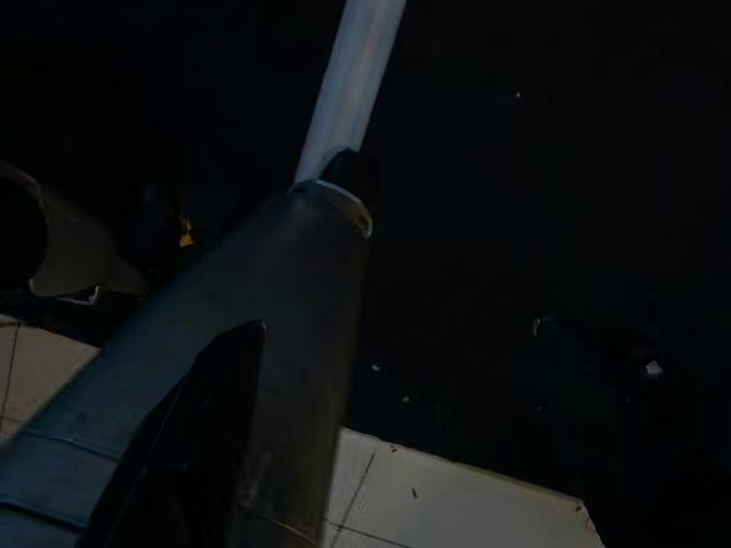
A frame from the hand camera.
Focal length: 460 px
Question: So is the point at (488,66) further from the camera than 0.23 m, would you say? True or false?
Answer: True

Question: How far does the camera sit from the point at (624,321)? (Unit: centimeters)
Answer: 60.6 cm

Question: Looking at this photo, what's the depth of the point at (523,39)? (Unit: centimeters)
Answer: 51.1 cm

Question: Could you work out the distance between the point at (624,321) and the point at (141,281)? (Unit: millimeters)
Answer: 604 mm

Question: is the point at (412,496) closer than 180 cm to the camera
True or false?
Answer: True

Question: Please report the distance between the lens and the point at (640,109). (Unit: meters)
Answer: 0.524 m

